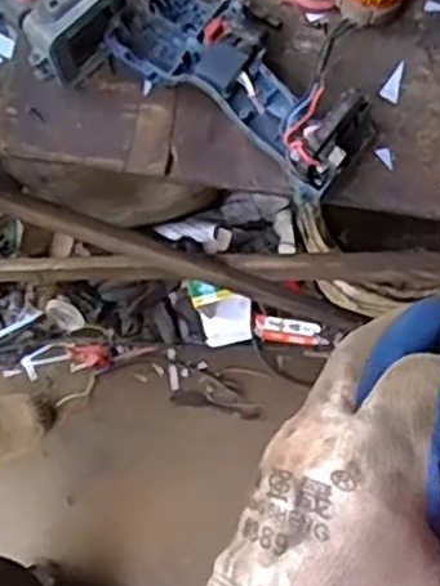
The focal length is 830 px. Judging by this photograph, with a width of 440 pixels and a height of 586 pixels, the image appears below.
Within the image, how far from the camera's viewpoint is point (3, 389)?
1471 millimetres

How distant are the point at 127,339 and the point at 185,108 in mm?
894

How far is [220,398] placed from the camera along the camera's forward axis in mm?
1457

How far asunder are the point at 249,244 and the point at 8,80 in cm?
84.3

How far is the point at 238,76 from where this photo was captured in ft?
1.834

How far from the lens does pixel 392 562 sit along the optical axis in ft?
0.682

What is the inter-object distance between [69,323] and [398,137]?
3.110 ft

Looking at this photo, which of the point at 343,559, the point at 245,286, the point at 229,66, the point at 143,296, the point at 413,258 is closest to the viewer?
the point at 343,559

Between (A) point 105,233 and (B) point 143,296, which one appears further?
(B) point 143,296

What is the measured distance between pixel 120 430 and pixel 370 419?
1267mm

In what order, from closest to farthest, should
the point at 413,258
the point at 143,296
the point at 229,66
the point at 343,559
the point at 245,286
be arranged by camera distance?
the point at 343,559, the point at 229,66, the point at 413,258, the point at 245,286, the point at 143,296

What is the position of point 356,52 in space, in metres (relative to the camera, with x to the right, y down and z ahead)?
(0.098, -0.172, 0.592)

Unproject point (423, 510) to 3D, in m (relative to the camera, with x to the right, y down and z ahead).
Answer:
(0.054, 0.058, 0.216)

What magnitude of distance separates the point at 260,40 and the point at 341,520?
1.366ft

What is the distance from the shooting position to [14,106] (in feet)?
1.935

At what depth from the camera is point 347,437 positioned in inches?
8.74

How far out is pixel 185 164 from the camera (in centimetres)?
59.2

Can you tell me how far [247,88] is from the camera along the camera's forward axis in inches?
21.92

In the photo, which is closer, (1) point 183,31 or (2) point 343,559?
(2) point 343,559

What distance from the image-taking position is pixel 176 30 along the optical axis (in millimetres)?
585

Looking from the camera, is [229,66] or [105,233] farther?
[105,233]

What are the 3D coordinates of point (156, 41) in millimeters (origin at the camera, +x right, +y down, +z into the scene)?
(-44, -177, 592)

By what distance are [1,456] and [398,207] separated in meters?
1.010
